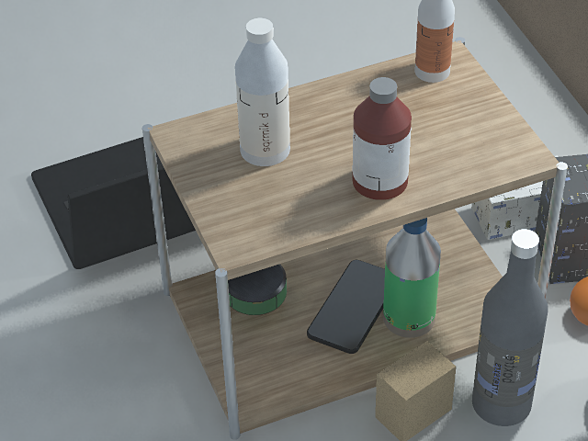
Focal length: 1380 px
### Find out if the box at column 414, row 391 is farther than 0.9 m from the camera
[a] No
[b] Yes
b

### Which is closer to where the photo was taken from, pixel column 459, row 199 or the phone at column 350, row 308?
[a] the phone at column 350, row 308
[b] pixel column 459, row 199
b

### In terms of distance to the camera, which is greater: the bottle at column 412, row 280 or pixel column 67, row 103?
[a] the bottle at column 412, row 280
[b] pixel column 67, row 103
b

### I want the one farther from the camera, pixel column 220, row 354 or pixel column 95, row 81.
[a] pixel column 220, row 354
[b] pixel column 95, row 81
b

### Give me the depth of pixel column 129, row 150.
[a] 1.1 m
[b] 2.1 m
b

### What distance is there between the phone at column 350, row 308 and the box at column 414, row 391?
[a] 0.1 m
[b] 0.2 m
b

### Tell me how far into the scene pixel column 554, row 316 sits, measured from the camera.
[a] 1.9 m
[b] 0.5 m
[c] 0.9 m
a

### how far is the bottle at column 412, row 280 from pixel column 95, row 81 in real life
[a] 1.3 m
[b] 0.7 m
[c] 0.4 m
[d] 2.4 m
b

